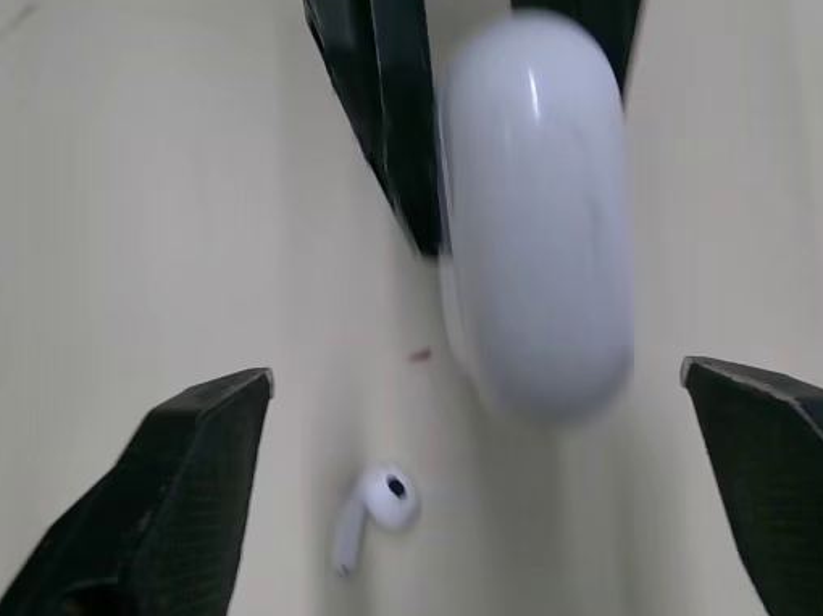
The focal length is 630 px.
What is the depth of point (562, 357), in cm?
8.2
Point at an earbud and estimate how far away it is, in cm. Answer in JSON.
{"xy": [383, 492], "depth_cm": 17.1}
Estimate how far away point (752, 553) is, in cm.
8.3
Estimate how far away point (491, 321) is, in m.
0.082
